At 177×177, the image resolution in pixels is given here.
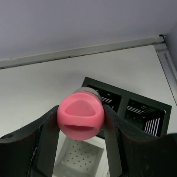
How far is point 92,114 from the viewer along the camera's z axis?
12.7 centimetres

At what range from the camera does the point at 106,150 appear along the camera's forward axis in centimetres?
11.9

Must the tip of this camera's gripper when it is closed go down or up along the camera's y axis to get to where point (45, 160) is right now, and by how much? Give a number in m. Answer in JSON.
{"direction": "down", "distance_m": 0.025}

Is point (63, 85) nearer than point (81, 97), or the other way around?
point (81, 97)

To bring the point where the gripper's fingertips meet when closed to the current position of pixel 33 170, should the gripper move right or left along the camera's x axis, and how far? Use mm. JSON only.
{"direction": "left", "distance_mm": 21}

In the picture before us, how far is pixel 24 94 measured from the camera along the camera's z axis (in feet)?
1.419

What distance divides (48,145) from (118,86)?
37.0 centimetres

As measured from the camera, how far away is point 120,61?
0.471 metres

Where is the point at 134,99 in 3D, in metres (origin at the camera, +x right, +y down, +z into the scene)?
(0.094, 0.022, 0.296)

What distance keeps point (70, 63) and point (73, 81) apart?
6.0 cm

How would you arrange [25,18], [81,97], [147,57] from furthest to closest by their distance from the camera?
1. [147,57]
2. [25,18]
3. [81,97]

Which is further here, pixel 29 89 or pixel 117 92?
pixel 29 89

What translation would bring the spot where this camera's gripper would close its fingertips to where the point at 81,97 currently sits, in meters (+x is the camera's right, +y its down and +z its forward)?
(0.000, -0.012, -0.019)

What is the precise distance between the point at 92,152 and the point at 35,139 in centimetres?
31.8

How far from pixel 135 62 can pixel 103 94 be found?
0.204m

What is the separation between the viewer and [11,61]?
1.584 ft

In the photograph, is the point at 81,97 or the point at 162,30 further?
the point at 162,30

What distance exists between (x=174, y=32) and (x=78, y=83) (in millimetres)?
366

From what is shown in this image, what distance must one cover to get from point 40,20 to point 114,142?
15.10 inches

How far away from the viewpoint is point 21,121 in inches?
15.99

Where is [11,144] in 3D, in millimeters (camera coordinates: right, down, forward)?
(-28, 20, 52)

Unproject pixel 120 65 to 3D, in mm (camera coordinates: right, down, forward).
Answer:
(103, -72, 467)

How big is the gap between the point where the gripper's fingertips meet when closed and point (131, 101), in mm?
188

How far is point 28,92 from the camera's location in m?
0.434

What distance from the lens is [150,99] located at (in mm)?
296

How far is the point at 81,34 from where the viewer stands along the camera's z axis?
451 mm

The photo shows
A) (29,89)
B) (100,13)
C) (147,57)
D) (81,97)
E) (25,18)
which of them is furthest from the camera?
(147,57)
